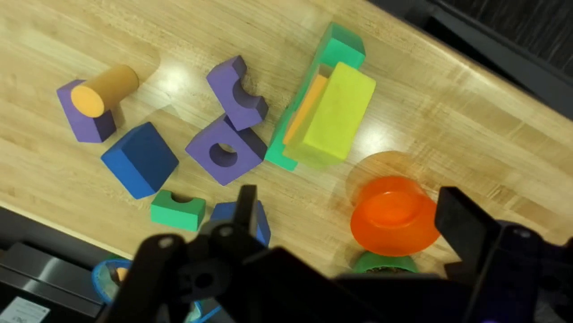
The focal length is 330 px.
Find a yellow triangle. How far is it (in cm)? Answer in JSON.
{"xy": [342, 114], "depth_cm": 26.6}
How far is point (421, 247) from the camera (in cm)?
46.1
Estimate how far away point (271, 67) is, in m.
0.393
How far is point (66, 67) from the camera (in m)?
0.434
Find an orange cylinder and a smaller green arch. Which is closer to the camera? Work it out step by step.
Orange cylinder: at (107, 89), depth ≈ 37.3 cm
Smaller green arch: at (179, 214), depth ≈ 50.5 cm
Comparison: 37.3 < 50.5
Closer: orange cylinder
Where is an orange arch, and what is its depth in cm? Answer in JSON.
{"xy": [305, 109], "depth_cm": 29.4}
